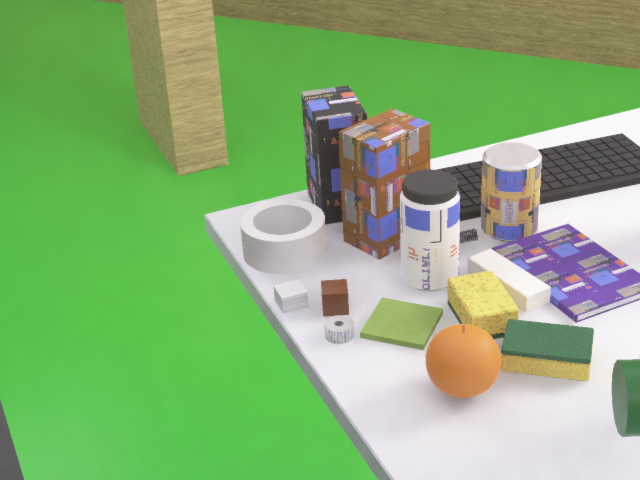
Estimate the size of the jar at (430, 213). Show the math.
Actual span ≈ 14.5 cm
Edges: (430, 169), (430, 290)
Apparent span = 290 − 169 = 121 px
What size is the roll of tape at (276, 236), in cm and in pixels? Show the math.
Actual span ≈ 10.6 cm
Edges: (242, 238), (325, 234)
Apparent span = √((325 − 242)² + (238 − 234)²) = 83 px
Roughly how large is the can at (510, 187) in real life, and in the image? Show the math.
Actual span ≈ 12.7 cm
Edges: (509, 241), (512, 142)
Apparent span = √((512 − 509)² + (241 − 142)²) = 99 px
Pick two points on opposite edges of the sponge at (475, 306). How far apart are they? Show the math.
Actual span ≈ 6.3 cm
Edges: (458, 319), (503, 288)
Apparent span = √((503 − 458)² + (319 − 288)²) = 55 px
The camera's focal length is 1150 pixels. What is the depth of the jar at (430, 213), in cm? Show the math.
Depth = focal length × actual span ÷ apparent span = 1150 × 14.5 ÷ 121 = 137.8 cm
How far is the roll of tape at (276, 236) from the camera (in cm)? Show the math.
Depth = focal length × actual span ÷ apparent span = 1150 × 10.6 ÷ 83 = 146.9 cm
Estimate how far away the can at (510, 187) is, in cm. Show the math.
Depth = focal length × actual span ÷ apparent span = 1150 × 12.7 ÷ 99 = 147.5 cm
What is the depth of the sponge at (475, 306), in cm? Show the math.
Depth = focal length × actual span ÷ apparent span = 1150 × 6.3 ÷ 55 = 131.7 cm
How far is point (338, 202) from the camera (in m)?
1.525
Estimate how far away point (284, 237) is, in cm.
142.0
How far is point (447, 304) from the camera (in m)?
1.362
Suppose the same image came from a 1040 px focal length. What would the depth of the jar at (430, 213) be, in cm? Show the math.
Depth = focal length × actual span ÷ apparent span = 1040 × 14.5 ÷ 121 = 124.6 cm
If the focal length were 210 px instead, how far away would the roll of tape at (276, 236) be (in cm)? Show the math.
Depth = focal length × actual span ÷ apparent span = 210 × 10.6 ÷ 83 = 26.8 cm
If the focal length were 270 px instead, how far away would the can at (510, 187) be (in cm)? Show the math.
Depth = focal length × actual span ÷ apparent span = 270 × 12.7 ÷ 99 = 34.6 cm
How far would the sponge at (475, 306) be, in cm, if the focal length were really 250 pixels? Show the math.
Depth = focal length × actual span ÷ apparent span = 250 × 6.3 ÷ 55 = 28.6 cm
